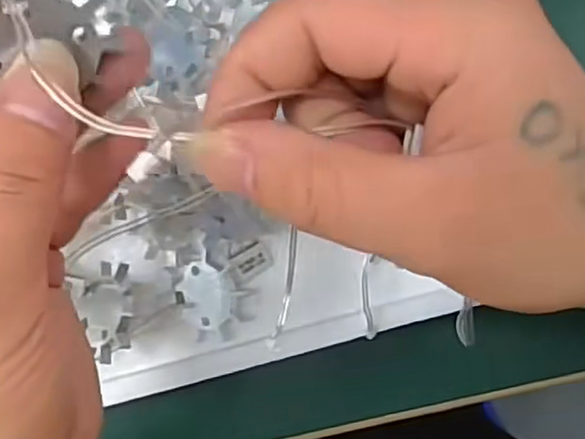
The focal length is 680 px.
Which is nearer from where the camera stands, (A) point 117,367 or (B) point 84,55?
(B) point 84,55

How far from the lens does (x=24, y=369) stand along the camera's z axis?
0.164m

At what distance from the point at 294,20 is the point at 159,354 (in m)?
0.186

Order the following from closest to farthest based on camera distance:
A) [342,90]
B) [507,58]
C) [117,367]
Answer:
[507,58]
[342,90]
[117,367]

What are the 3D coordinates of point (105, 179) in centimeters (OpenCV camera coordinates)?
(-5.3, -1.1, 20.8)

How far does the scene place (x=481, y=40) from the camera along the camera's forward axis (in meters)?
0.143

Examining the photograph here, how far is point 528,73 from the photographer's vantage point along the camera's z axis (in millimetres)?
144

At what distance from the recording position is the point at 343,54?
0.153 meters

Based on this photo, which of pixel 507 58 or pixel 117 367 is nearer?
pixel 507 58

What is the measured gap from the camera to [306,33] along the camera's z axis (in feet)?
0.505

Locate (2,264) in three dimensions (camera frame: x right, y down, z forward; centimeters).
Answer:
(-6.3, 1.0, 16.0)

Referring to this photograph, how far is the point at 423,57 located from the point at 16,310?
0.351 ft

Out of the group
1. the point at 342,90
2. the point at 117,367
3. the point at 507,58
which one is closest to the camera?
the point at 507,58

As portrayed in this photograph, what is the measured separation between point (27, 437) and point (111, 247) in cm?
13.7

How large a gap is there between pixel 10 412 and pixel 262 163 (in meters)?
0.081

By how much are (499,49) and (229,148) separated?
0.210ft

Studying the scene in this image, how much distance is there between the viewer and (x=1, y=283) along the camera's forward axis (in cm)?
15.9

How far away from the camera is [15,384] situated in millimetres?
162

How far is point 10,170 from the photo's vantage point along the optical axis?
16.3 cm

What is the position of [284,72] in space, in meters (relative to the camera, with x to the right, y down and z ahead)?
(-0.001, -0.034, 0.159)

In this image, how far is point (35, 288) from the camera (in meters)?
0.169

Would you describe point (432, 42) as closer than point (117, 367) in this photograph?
Yes

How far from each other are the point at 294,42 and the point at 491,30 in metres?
0.043
